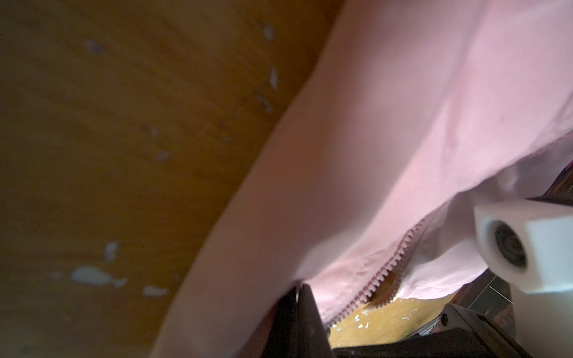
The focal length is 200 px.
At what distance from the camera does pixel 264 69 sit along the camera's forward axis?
0.048 m

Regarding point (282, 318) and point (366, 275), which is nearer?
point (282, 318)

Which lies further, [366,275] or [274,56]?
[366,275]

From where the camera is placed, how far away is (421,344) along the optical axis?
0.351ft

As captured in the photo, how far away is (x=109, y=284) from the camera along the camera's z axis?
0.052 metres

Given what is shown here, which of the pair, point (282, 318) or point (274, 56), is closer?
point (274, 56)

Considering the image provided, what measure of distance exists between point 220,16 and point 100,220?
4.8cm

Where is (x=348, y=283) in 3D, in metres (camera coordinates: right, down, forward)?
(0.029, 0.053, 0.113)

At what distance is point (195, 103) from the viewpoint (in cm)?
4.4

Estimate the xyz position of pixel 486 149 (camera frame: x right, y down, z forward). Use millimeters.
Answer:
(59, -10, 62)

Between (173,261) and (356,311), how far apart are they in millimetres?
157

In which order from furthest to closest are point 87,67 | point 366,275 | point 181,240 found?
1. point 366,275
2. point 181,240
3. point 87,67

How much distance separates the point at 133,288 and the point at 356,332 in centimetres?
20.4

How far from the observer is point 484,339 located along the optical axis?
0.358ft

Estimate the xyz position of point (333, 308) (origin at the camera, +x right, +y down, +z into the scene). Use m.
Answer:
(0.022, 0.068, 0.117)

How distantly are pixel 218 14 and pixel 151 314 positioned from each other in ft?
0.262

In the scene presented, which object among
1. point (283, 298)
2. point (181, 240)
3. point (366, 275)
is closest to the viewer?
point (181, 240)

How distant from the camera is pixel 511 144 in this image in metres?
0.065

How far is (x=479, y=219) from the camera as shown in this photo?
3.77 inches

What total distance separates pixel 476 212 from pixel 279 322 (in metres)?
0.102

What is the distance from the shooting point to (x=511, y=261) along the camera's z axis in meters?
0.090

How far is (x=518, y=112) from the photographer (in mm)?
57

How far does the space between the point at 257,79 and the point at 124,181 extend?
3.7 cm
